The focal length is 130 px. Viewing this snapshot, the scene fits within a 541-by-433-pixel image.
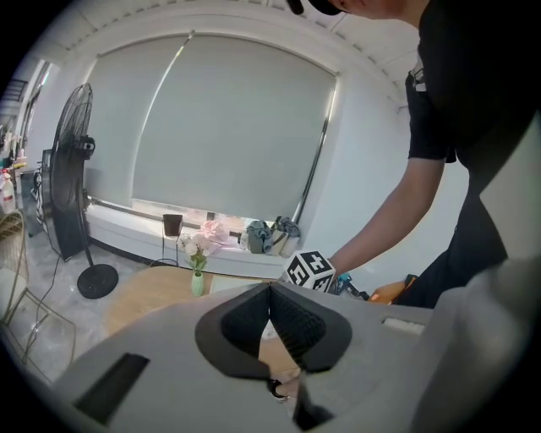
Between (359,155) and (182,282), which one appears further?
(359,155)

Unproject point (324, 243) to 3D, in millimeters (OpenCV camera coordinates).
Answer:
(584, 288, 1309)

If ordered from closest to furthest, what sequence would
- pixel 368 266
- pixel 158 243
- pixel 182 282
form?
1. pixel 182 282
2. pixel 158 243
3. pixel 368 266

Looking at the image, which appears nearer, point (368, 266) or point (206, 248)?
point (206, 248)

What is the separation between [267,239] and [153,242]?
1.056m

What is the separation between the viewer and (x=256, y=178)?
121.5 cm

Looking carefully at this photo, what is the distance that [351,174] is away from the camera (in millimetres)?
1149

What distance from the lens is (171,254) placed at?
97.2 cm

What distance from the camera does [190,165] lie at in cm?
102.4

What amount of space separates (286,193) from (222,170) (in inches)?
26.65

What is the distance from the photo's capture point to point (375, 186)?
127.5 cm

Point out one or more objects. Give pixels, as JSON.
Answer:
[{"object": "standing fan", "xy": [73, 168]}]

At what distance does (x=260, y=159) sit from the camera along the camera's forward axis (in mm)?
1166

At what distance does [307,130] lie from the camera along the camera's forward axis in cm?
116.8

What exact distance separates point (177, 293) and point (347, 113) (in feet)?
6.276

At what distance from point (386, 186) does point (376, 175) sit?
0.300 metres

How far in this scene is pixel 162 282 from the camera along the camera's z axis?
478 mm

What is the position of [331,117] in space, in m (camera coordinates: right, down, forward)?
(0.675, -1.096, 1.112)
